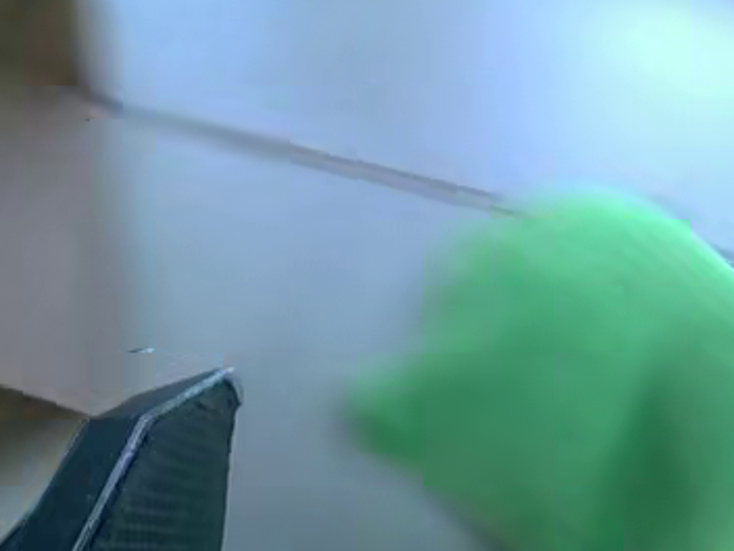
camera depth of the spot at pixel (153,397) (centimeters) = 9.1
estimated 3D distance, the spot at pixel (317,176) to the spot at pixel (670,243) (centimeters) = 9.1
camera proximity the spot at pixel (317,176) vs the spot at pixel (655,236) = spot at pixel (655,236)
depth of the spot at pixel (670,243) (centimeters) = 13.6
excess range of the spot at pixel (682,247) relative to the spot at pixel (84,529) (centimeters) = 6.9
